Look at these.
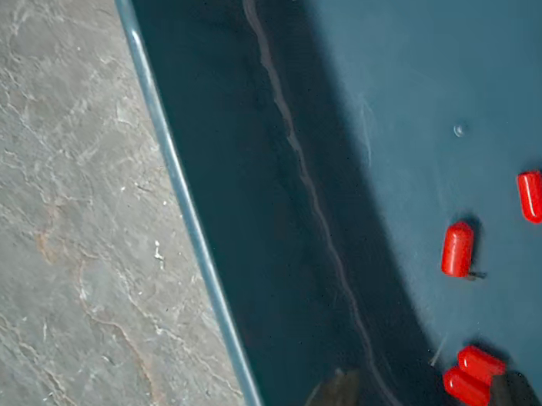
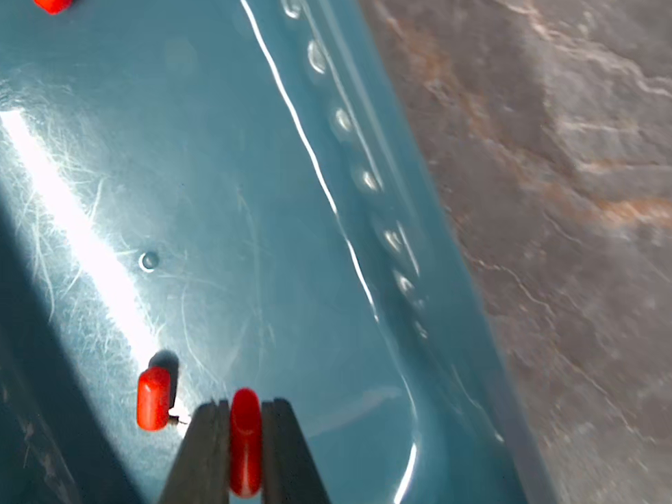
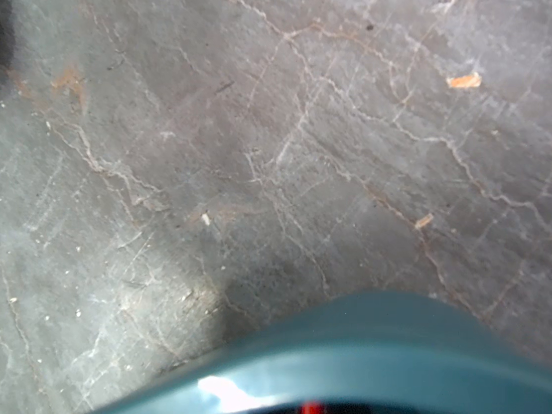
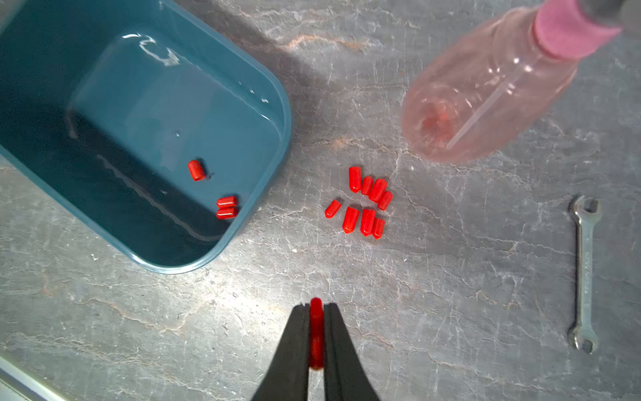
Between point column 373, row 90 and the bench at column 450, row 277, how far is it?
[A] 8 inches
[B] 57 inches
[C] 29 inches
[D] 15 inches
[A]
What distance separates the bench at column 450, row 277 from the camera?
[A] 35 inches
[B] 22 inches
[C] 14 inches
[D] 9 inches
[D]
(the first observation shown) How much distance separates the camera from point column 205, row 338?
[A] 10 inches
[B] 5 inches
[A]
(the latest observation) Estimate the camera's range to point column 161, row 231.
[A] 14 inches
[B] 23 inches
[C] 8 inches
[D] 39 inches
[C]
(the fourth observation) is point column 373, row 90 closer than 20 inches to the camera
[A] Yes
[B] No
[A]
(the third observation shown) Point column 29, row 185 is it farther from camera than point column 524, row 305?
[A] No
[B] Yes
[B]
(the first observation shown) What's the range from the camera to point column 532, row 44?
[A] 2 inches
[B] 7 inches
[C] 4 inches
[B]
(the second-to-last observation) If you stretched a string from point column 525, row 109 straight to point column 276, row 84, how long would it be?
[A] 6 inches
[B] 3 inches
[B]
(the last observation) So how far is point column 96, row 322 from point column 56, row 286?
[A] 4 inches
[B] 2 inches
[B]
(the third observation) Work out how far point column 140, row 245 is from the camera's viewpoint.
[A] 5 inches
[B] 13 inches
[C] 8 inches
[A]
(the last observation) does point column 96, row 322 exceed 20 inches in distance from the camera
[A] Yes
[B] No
[B]
